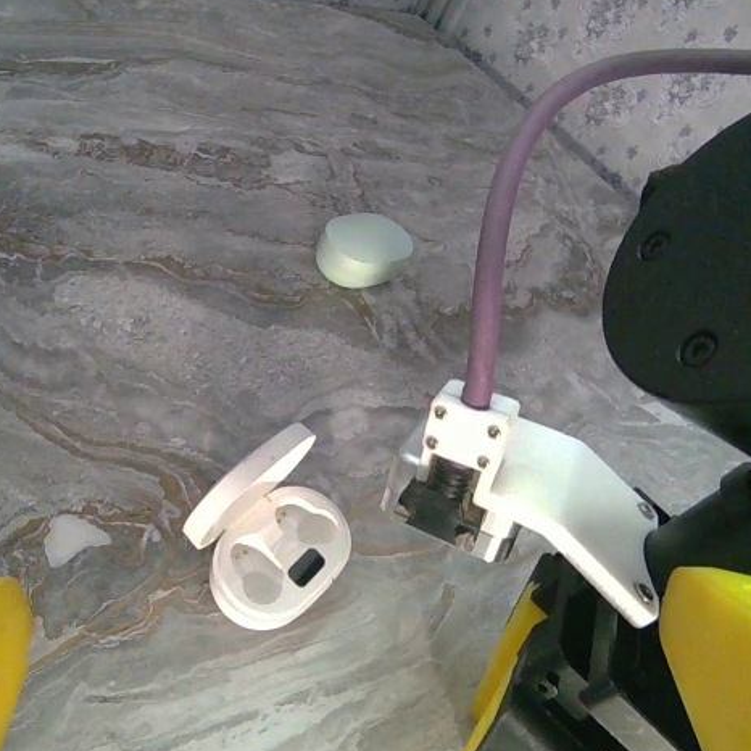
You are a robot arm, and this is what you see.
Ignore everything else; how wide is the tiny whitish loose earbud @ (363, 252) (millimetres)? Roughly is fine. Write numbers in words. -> fifty-four millimetres
